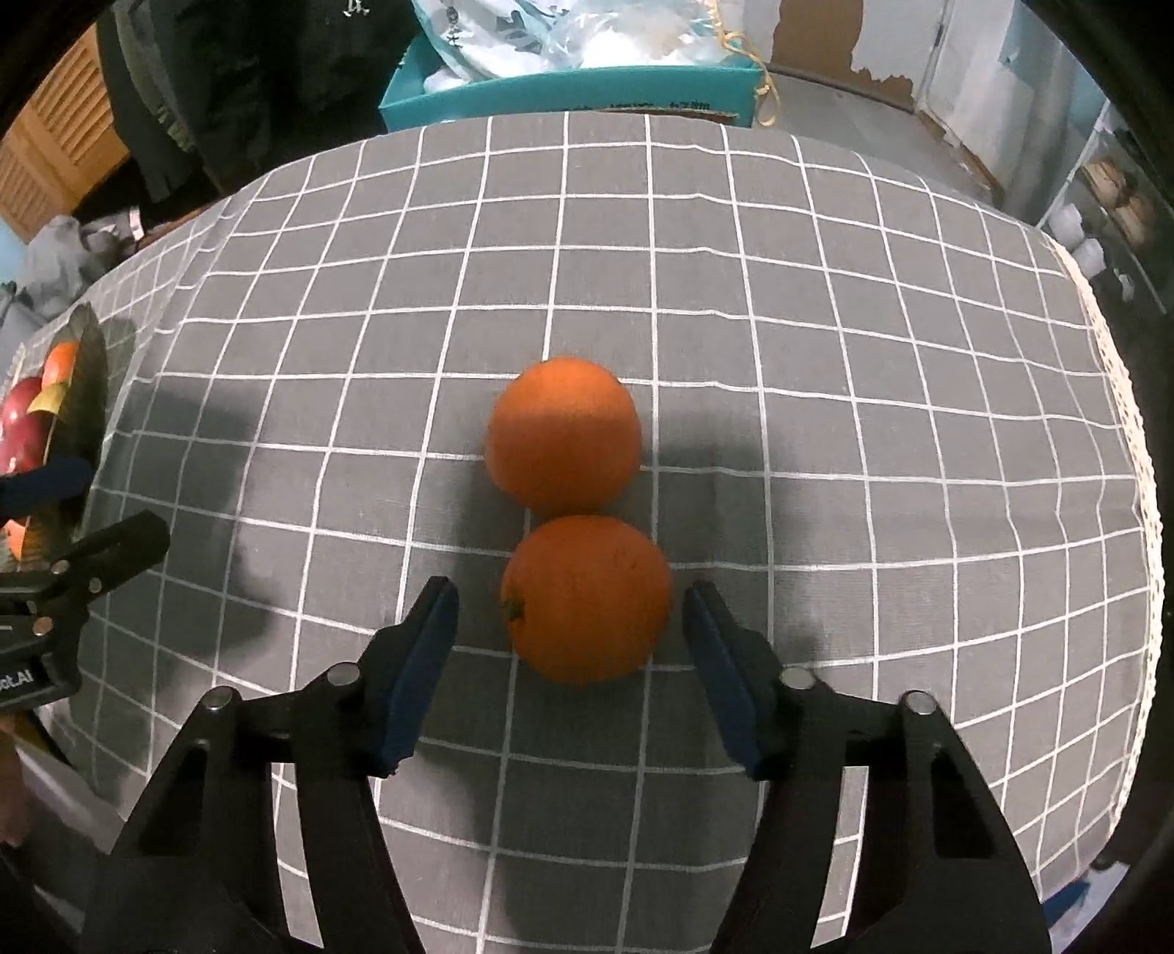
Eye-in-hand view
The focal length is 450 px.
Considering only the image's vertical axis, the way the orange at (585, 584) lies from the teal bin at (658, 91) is down.
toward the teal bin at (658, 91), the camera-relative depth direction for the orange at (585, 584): farther
